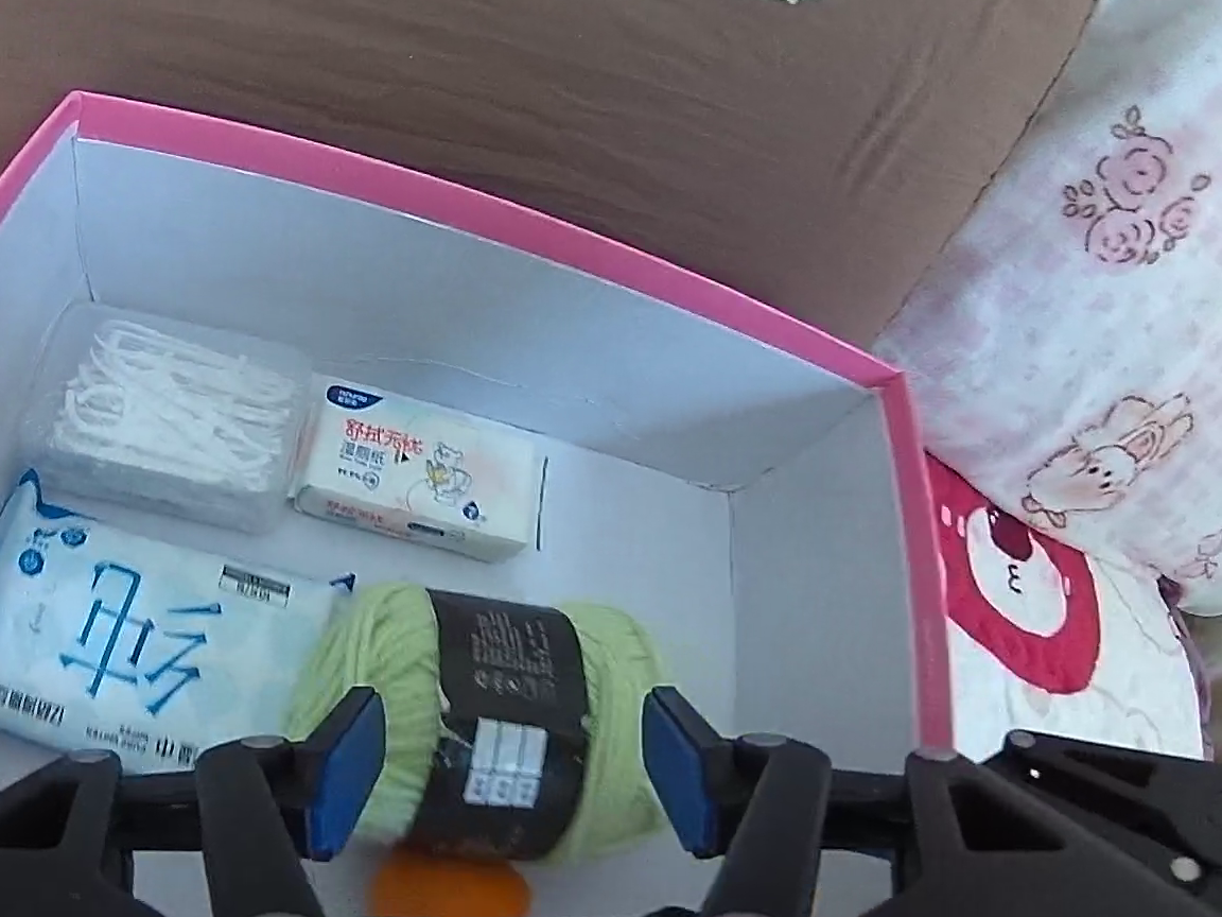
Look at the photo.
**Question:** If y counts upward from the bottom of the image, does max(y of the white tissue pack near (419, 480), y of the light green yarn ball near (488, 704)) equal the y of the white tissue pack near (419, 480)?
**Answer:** Yes.

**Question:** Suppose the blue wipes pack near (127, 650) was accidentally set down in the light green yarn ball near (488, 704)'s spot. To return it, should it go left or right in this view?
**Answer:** Left.

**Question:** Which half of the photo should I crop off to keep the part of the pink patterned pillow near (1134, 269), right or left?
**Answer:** Left.

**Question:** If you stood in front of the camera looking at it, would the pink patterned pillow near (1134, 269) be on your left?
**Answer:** Yes.

